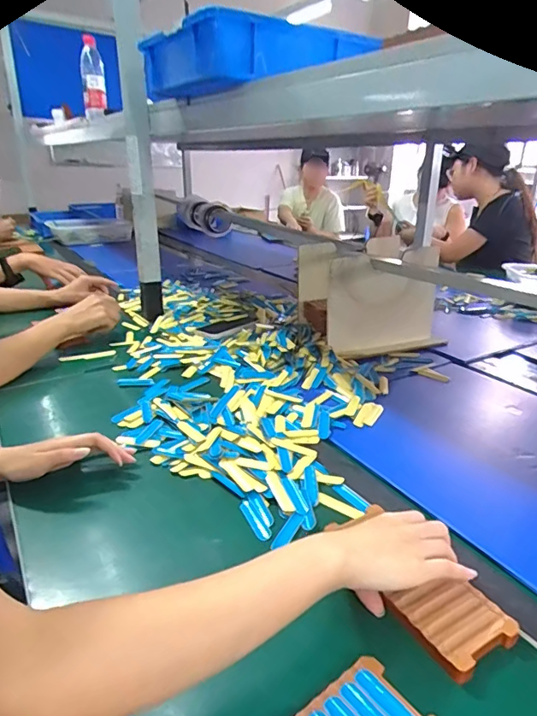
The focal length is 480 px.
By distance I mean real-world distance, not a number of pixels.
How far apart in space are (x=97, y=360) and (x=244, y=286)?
0.660 meters

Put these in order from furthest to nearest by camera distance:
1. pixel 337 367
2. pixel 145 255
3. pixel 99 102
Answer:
pixel 99 102, pixel 145 255, pixel 337 367

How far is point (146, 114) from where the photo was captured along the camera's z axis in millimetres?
1045

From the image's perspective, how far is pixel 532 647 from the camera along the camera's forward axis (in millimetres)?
391

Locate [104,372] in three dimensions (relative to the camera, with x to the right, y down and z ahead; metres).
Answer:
(-0.333, 0.030, 0.977)

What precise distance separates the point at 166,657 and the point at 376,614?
0.205m

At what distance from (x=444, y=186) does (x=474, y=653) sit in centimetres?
242.1

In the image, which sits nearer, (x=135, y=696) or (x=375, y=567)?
(x=135, y=696)

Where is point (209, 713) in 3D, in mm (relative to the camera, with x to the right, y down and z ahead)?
(-49, 292, 394)

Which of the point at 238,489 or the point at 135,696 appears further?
the point at 238,489

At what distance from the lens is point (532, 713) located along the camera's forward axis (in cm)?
34.8

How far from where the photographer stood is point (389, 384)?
2.809ft

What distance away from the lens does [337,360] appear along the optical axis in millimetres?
918

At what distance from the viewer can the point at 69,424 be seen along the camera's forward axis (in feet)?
2.748

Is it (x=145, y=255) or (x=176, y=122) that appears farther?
(x=145, y=255)

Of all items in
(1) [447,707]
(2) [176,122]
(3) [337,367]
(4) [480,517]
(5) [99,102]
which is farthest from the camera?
(5) [99,102]

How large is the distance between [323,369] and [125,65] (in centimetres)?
72.7

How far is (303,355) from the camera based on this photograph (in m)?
0.934

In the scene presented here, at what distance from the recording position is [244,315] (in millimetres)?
1160

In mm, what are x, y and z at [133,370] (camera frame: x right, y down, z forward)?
(-266, 24, 949)

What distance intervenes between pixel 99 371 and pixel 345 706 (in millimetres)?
793

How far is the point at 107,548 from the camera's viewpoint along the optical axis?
548mm

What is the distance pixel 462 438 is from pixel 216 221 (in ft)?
5.389
